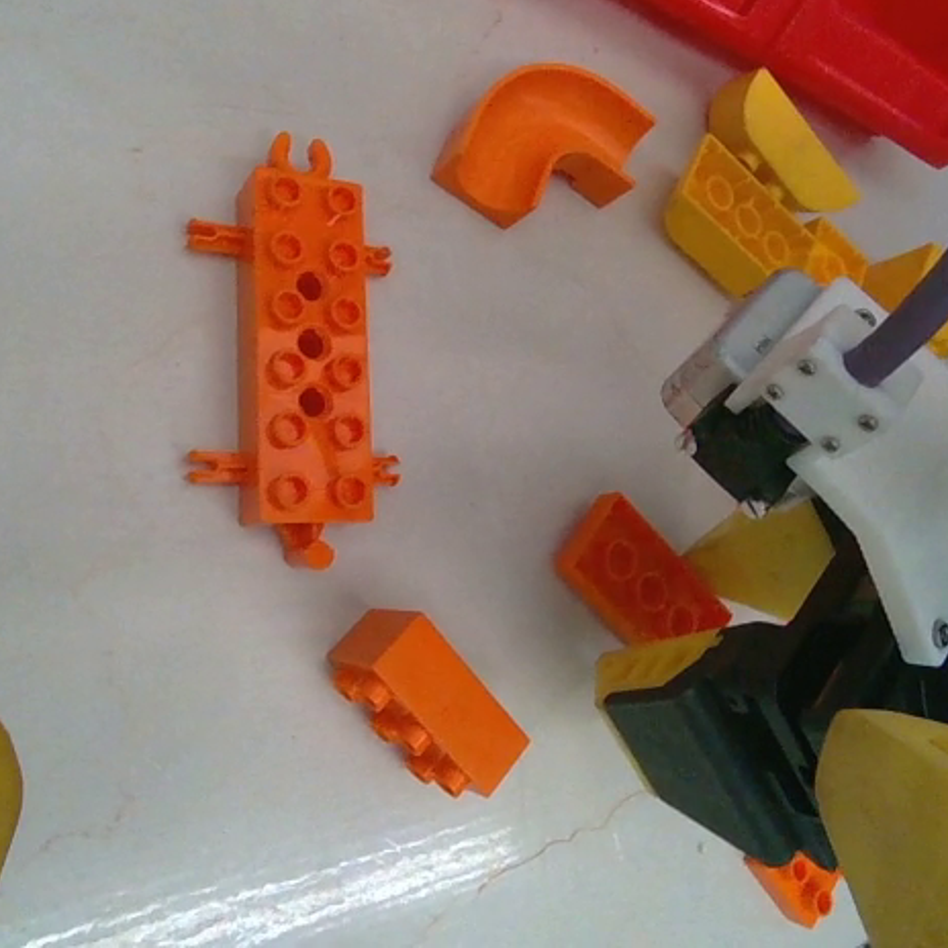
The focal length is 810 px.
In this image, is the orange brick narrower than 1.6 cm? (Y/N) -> N
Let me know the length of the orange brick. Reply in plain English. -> It's about 5.5 cm long.
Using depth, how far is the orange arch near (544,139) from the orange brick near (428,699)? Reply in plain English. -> Straight line: 18.5 cm.
